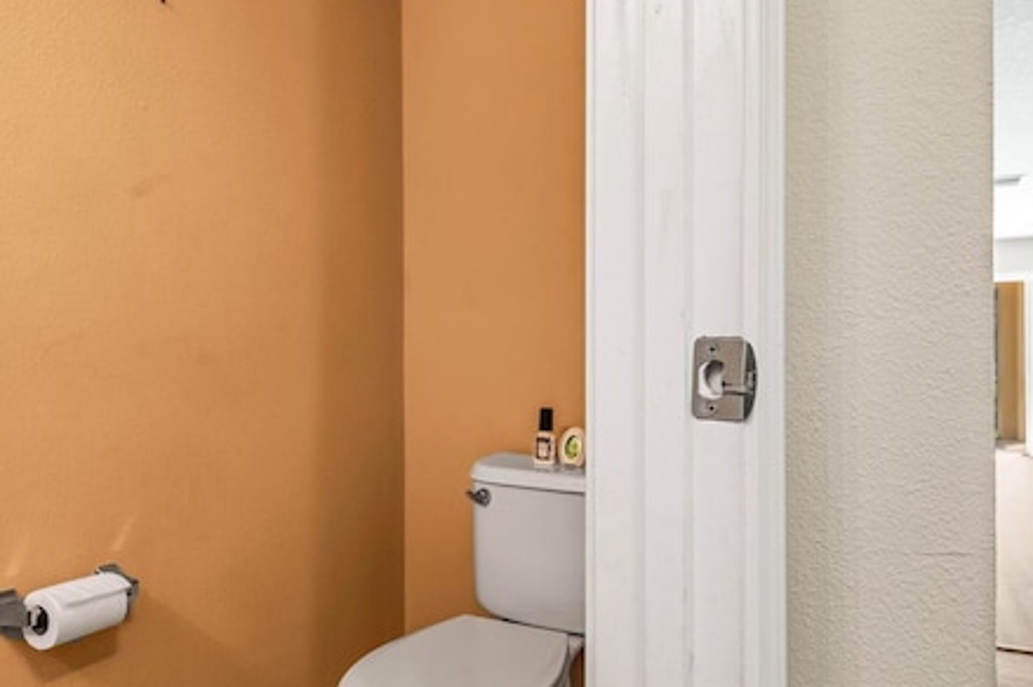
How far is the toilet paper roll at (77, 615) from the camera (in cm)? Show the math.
Opposite edges: (24, 627), (134, 589)
Real size ≈ 18.2 cm
Apparent size = √((134 - 24)² + (627 - 589)²) = 116 px
Focal length ≈ 720 px
Depth = focal length × real size / apparent size = 720 × 18.2 / 116 = 113.0 cm
